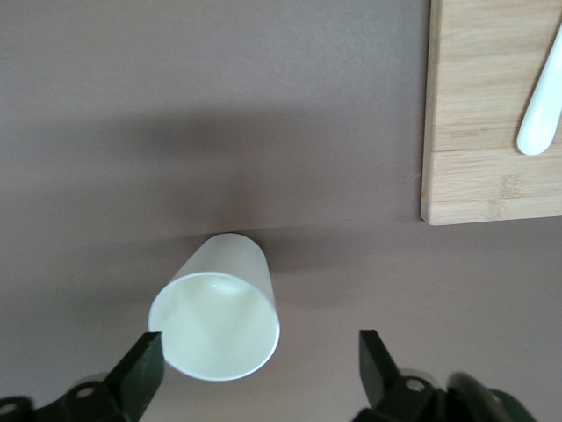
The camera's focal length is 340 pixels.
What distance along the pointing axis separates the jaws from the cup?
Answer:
~8.7 centimeters.
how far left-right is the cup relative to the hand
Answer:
4.0 centimeters left.
